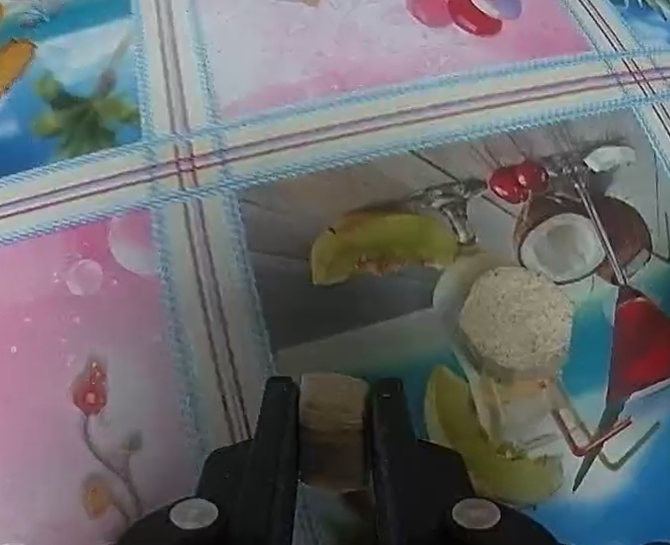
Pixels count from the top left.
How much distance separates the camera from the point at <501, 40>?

That's 182 millimeters.

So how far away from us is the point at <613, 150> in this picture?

The depth is 165 millimeters.

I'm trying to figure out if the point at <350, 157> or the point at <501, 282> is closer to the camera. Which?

Should be the point at <501, 282>.

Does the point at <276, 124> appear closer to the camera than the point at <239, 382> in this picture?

No

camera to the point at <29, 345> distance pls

Close to 139 millimeters.

